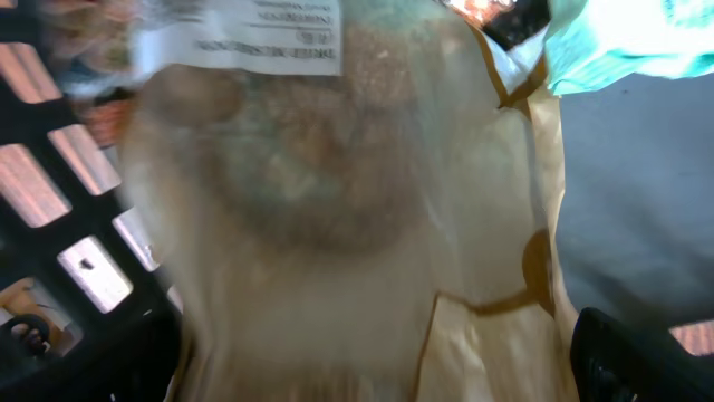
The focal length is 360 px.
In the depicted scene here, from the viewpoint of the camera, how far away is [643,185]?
0.141 meters

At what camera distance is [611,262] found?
156mm

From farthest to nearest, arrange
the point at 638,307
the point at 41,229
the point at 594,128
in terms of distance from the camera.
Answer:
the point at 638,307, the point at 594,128, the point at 41,229

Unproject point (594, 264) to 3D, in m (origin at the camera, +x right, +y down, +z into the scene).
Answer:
(0.103, 0.027, 0.157)

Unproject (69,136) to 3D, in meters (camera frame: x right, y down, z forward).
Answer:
(-0.104, -0.023, 0.129)

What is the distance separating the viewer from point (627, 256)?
154 mm

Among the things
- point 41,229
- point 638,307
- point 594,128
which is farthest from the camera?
point 638,307

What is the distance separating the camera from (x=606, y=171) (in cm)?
14.1

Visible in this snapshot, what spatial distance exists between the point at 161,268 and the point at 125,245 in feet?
0.058

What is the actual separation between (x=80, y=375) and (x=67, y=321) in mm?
68

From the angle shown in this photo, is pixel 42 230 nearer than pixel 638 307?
Yes

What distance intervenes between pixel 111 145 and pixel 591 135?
185 millimetres

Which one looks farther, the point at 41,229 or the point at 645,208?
the point at 645,208

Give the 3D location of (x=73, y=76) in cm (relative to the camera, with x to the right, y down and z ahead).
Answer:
(-10.4, -4.6, 13.1)

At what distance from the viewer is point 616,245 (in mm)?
152

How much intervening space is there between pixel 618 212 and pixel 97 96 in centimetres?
21.0

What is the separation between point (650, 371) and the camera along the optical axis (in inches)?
2.61

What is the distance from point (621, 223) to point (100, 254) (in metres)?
0.202

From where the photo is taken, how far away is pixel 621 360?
73 millimetres

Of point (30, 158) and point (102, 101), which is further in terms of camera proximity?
point (102, 101)

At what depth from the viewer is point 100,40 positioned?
0.131m

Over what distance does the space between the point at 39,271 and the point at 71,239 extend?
0.014 meters

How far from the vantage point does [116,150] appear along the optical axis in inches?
5.55
